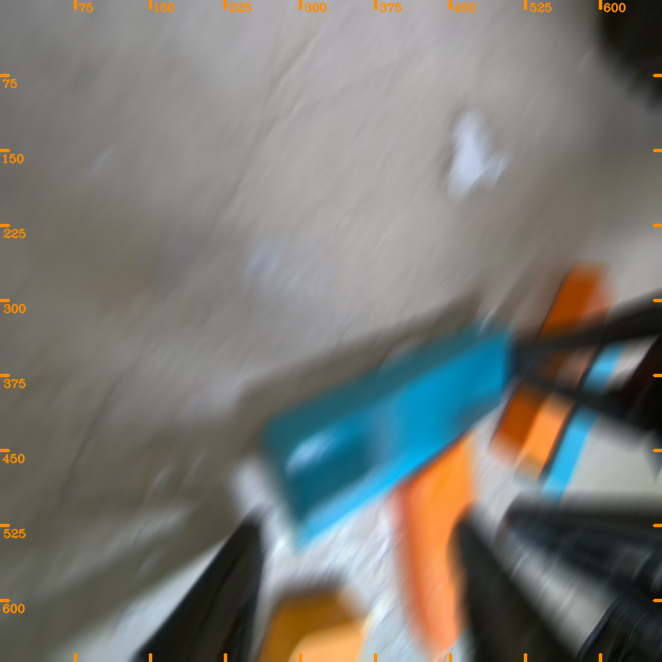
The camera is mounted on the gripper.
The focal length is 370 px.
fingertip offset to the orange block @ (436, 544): Right by 0.03 m, down by 0.04 m, forward by 0.02 m
